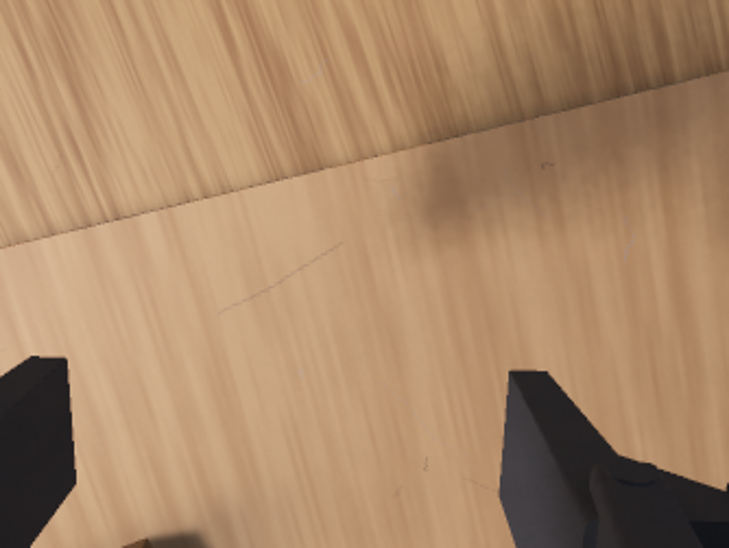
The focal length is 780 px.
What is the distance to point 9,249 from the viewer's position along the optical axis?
0.200 meters

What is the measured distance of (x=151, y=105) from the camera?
0.194 meters

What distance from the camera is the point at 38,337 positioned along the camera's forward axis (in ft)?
0.676

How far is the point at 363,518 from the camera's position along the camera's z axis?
0.720 feet

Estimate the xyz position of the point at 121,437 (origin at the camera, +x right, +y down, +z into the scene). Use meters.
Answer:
(-0.068, 0.046, 0.213)

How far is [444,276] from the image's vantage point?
0.664ft

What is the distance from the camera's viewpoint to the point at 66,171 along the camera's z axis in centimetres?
19.8

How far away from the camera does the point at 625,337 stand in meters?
0.207

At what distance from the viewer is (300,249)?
20.1cm

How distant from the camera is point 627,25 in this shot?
19.0 cm

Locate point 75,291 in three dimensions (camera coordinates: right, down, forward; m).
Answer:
(-0.076, 0.005, 0.203)

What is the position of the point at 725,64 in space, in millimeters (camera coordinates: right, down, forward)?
(88, -51, 193)
